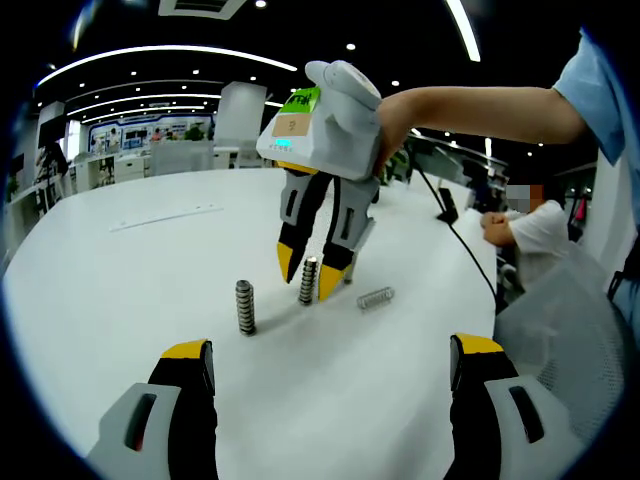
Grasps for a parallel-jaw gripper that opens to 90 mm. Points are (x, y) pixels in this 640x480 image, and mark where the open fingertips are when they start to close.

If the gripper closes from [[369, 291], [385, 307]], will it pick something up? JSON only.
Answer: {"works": true}

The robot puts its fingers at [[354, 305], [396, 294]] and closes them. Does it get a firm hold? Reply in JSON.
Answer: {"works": true}

